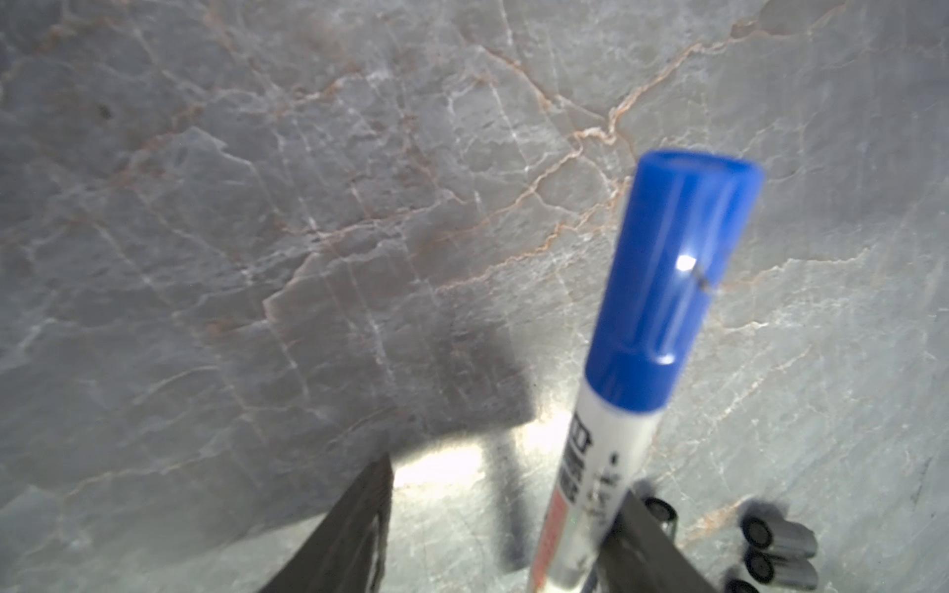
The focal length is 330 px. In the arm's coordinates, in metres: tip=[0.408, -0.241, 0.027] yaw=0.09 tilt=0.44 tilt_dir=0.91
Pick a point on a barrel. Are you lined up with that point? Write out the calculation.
Barrel: pixel (591, 483)
Going straight down, the gripper lands at: (466, 458)
Offset right in the picture ≈ 0.009 m
Offset up in the picture ≈ 0.023 m (measured in the arm's xy plane; from this camera angle, the point appears below the landing spot)
Picture right, in the arm's axes = (cos(yaw), sin(yaw)) = (cos(0.09), sin(0.09)) = (0.996, 0.090)
Picture up, in the arm's axes = (-sin(yaw), cos(yaw)) = (-0.090, 0.996)
Move = offset right × picture right + offset up × picture up = 0.009 × (0.996, 0.090) + 0.023 × (-0.090, 0.996) = (0.007, 0.024) m
Goal = tip + move = (0.408, -0.241) + (0.007, 0.024) = (0.415, -0.217) m
Length of the move = √(0.007² + 0.024²) = 0.025 m
Lined up (within 0.02 m)? 0.025 ≥ 0.02, so no
